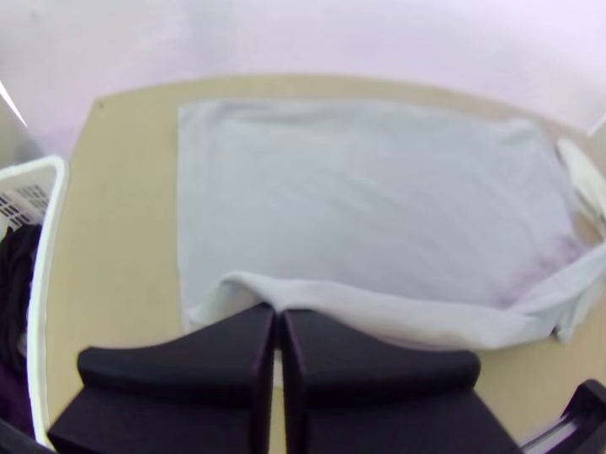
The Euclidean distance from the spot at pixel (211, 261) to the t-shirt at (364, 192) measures 183 millimeters.
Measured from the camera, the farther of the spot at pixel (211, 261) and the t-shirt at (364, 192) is the t-shirt at (364, 192).
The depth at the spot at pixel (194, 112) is 356 millimeters.
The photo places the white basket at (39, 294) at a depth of 226 millimeters.
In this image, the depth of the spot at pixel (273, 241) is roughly 291 millimeters.
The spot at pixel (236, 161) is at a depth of 327 millimeters.
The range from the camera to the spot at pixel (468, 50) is 454 millimeters.
